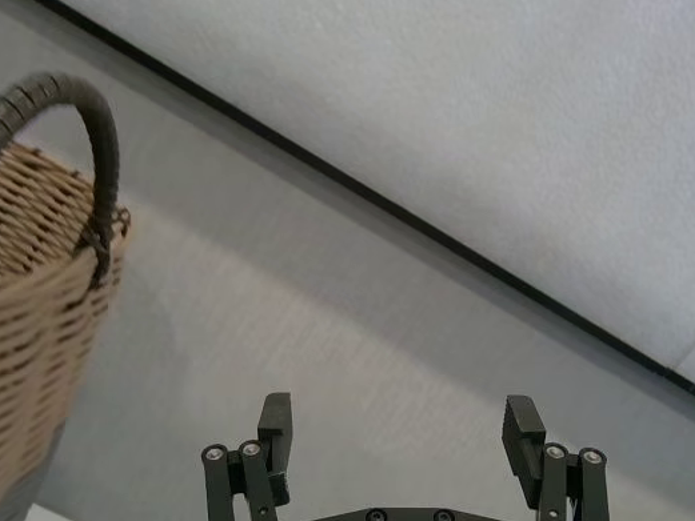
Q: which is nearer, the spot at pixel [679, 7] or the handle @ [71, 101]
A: The handle @ [71, 101].
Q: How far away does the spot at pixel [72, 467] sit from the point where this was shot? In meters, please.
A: Close to 0.634 m.
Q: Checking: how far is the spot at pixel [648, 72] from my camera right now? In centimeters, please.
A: Around 43.9 cm.
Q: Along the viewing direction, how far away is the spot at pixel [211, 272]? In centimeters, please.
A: It's about 55.0 cm away.
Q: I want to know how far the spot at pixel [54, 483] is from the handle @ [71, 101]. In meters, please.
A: approx 0.605 m
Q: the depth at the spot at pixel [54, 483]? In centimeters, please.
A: 64.3 cm or so.
